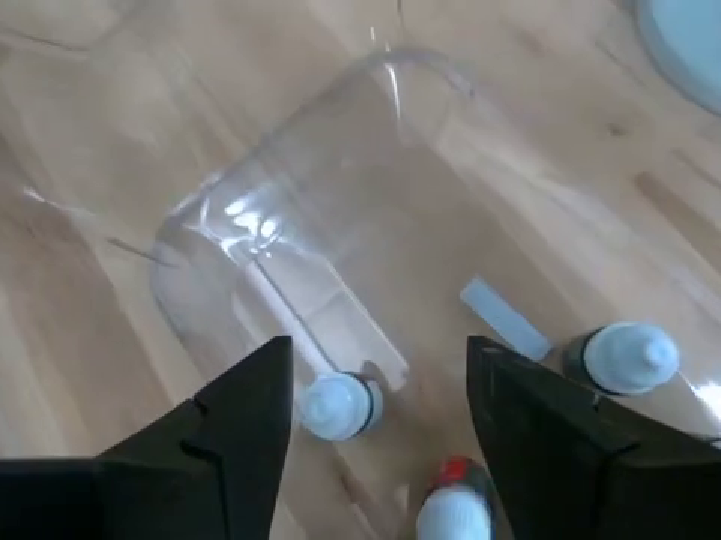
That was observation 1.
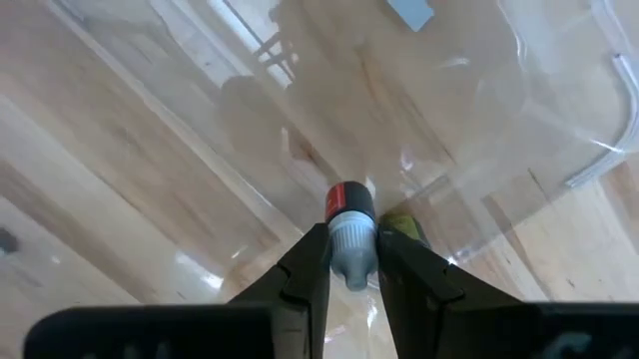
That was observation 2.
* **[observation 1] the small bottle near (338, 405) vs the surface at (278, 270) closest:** small bottle near (338, 405)
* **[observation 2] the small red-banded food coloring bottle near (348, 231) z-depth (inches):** 4
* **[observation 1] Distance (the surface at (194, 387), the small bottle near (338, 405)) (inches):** 3
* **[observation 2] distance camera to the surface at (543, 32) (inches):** 5
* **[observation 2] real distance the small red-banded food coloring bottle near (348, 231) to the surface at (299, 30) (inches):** 3
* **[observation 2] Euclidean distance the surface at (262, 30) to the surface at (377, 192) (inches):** 3
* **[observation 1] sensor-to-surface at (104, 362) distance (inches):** 7
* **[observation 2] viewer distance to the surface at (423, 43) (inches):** 5
